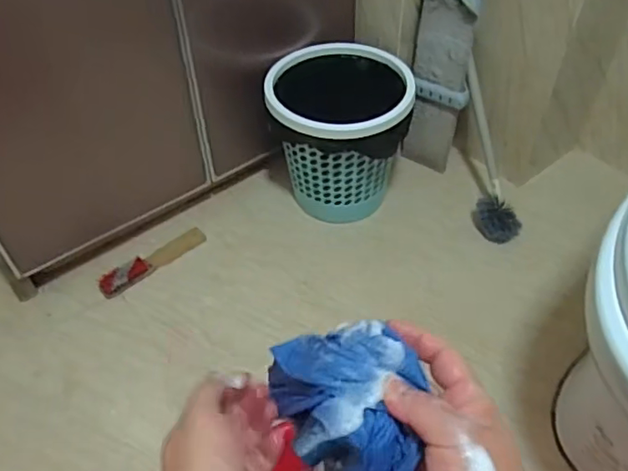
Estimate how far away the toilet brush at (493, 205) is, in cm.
109.6
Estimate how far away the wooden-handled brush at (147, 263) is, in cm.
106.8
